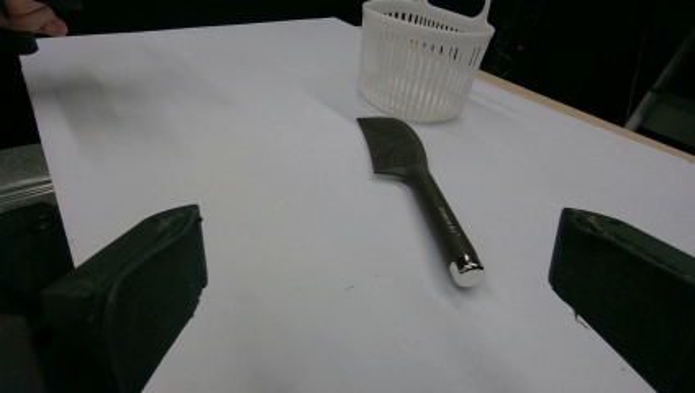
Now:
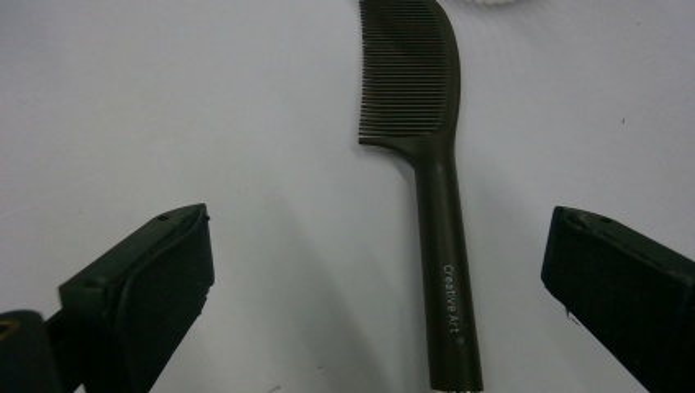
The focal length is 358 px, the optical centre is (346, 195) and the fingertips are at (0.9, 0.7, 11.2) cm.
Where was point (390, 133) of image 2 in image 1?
[390, 166]
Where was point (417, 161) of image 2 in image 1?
[409, 178]
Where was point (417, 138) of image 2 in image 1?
[406, 167]
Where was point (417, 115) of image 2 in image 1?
[403, 159]
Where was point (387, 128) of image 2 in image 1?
[387, 164]
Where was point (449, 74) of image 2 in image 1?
[416, 143]
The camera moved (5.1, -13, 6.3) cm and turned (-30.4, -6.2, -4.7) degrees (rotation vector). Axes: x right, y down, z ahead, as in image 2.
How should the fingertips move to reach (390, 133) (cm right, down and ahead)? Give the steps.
Match in image 1: (390, 166)
Lens distortion: small
With the camera's turn undone = (390, 166) rotated by (30.4, 6.2, 4.7) degrees = (457, -52)
Parallax in y = -52 - 133 = -185 px
Pixels from centre = -52 - 195 = -247 px
Depth = (focal length × move down - pixels from centre × move ahead) / parallax = (358 × (-13) - (-247) × 6.3) / (-185) = (-4654 - (-1556.1)) / (-185) = -3097.9 / (-185) = 16.7 cm
Right of the camera = (x - centre x) × depth / focal length = (390 - 346) × 16.7 / 358 = 2.1 cm
Down from the camera = (y - centre y) × depth / focal length = (133 - 195) × 16.7 / 358 = -2.9 cm
From the fingertips = (right, down, depth) - fingertips = (2.1, -2.9, 16.7) - (0.9, 0.7, 11.2) = (1.2, -3.6, 5.5) cm
Between the fingers? no
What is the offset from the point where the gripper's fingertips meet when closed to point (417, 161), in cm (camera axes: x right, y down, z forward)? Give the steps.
Match in image 1: (409, 178)
Lens distortion: small
With the camera's turn undone = (409, 178) rotated by (30.4, 6.2, 4.7) degrees = (478, -33)
Parallax in y = -33 - 161 = -194 px
Pixels from centre = -33 - 195 = -228 px
Depth = (focal length × move down - pixels from centre × move ahead) / parallax = (358 × (-13) - (-228) × 6.3) / (-194) = (-4654 - (-1436.4)) / (-194) = -3217.6 / (-194) = 16.6 cm
Right of the camera = (x - centre x) × depth / focal length = (417 - 346) × 16.6 / 358 = 3.3 cm
Down from the camera = (y - centre y) × depth / focal length = (161 - 195) × 16.6 / 358 = -1.6 cm
From the fingertips = (right, down, depth) - fingertips = (3.3, -1.6, 16.6) - (0.9, 0.7, 11.2) = (2.4, -2.3, 5.4) cm
Between the fingers? no
